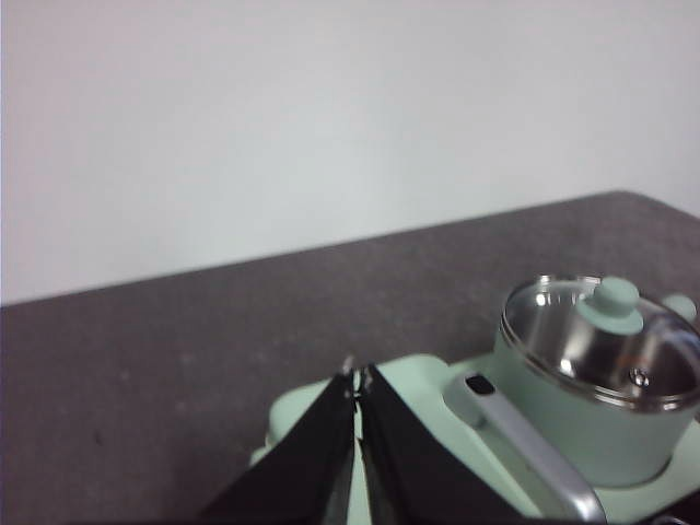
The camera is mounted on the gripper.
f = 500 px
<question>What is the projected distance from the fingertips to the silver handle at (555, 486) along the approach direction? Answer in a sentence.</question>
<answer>Moving straight along its axis, the tool tip reaches the level of the silver handle at (555, 486) after 5.1 in.</answer>
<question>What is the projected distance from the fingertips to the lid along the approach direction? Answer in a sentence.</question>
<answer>Moving straight along its axis, the tool tip reaches the level of the lid after 8.9 in.</answer>
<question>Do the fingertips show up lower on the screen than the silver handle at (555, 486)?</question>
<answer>No.</answer>
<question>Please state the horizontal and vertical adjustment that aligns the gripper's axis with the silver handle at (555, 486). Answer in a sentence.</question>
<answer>It's 4.6 in right and 6.3 in down in the gripper's frame.</answer>
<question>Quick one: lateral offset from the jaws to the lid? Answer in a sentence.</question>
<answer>For the fingers to line up with the lid, the hand should shift 8.0 in right.</answer>
